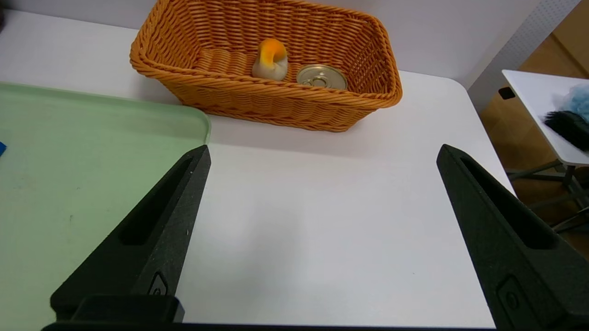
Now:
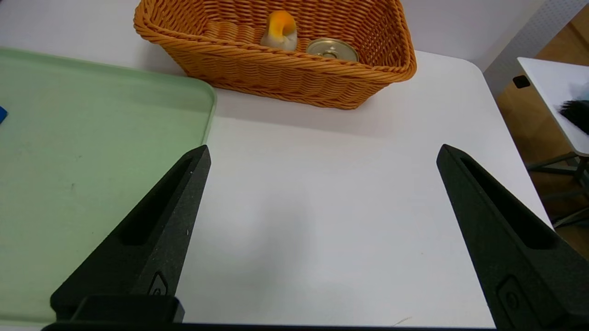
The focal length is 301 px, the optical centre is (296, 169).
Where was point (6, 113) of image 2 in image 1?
[5, 147]
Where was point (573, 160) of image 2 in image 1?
[561, 166]
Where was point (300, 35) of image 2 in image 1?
[290, 60]
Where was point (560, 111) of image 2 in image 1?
[545, 121]
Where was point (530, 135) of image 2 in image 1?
[519, 143]
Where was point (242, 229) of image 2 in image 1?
[238, 255]
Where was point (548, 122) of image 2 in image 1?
[534, 131]
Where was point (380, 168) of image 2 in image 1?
[371, 189]
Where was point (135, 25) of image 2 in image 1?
[131, 61]
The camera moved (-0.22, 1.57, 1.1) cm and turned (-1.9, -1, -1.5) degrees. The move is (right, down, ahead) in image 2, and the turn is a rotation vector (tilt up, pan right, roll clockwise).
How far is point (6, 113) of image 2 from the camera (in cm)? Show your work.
Same point in image 1: (5, 147)
Lens distortion: small
With the camera's turn undone = (5, 147) rotated by (1.9, 1, 1.5) degrees = (15, 130)
Shift in y = 130 - 113 = 17 px
Pixels from centre = 130 - 169 = -39 px
Depth = (focal length * move down - pixels from centre * move ahead) / shift = (301 * 1.57 - (-39) * 1.1) / 17 = (472.57 - (-42.9)) / 17 = 515.47 / 17 = 30.3 cm
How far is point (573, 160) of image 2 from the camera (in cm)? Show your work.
Same point in image 1: (561, 166)
Lens distortion: small
With the camera's turn undone = (561, 166) rotated by (1.9, 1, 1.5) degrees = (571, 163)
Shift in y = 163 - 160 = 3 px, too small to triangulate
Depth by eye ≈ 147.1 cm
